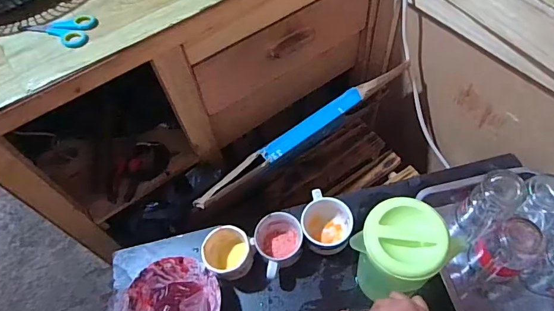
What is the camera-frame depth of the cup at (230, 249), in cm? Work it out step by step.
Opposite edges: (227, 225), (227, 280)
Real size across the line of sight ≈ 9.1 cm
Size in the image = 280 − 225 = 55 px
Focal length ≈ 400 px
Depth = focal length × real size ÷ size in the image = 400 × 9.1 ÷ 55 = 66.2 cm
